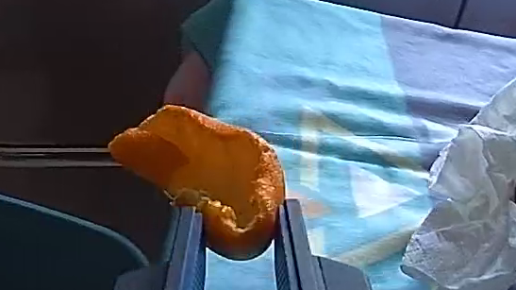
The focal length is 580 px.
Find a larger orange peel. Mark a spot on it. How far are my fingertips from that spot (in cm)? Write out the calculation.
Where the fingertips would meet: at (235, 223), depth: about 13.1 cm
Larger orange peel: at (213, 165), depth: about 14.3 cm
Ahead = object depth - fingertip depth = 14.3 - 13.1 = 1.2 cm
Right of the fingertips: about -0.5 cm
Down from the fingertips: about -1.1 cm
Straight-line distance = sqrt(ahead^2 + right^2 + down^2) = sqrt(1.2^2 + (-0.5)^2 + (-1.1)^2) = 1.7 cm
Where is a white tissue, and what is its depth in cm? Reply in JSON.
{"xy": [475, 242], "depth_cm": 17.1}
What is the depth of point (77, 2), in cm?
64.0
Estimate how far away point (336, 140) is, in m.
0.351
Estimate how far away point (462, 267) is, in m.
0.167
